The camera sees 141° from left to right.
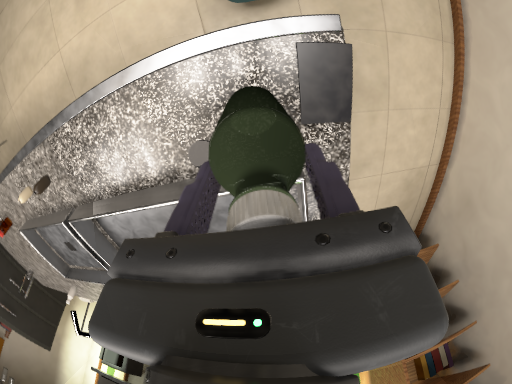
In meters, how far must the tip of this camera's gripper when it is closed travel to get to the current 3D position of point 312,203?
0.465

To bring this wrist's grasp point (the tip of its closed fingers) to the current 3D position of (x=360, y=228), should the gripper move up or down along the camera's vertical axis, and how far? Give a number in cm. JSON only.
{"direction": "down", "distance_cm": 3.2}

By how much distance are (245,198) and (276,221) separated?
17 millimetres

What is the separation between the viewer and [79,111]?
0.378 m

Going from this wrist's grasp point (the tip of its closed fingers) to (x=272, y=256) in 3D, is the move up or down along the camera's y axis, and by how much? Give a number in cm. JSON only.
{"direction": "down", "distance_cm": 4.0}

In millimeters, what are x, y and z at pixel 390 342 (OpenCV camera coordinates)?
(29, 32, 30)

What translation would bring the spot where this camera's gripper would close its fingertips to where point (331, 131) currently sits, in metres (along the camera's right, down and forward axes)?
(0.173, -0.120, 0.298)

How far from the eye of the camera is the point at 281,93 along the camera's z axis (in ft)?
1.308

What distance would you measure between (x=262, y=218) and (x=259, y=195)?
0.012 meters

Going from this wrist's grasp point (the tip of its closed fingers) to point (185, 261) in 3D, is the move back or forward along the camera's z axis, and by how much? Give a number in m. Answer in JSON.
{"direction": "back", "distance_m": 0.089}

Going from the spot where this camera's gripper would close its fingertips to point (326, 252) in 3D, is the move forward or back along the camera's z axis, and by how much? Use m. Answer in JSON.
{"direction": "back", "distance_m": 0.097}

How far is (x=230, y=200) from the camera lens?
576 millimetres

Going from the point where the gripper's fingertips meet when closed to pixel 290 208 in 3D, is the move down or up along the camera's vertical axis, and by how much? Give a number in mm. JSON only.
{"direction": "down", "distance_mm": 27}

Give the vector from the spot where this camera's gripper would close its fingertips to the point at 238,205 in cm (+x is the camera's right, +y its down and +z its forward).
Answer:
(-1.0, 2.6, -7.0)

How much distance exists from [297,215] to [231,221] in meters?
0.025

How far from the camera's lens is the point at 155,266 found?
0.062 m

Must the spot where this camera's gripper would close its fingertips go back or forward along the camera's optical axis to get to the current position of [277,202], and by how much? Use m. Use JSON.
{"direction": "back", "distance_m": 0.074}

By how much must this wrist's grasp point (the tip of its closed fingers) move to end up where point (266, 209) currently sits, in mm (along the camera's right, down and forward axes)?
(0, 27, -78)

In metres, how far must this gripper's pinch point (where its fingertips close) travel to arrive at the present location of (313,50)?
0.333

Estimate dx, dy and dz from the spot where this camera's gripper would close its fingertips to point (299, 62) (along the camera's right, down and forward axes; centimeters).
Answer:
(8.2, -23.5, 19.9)
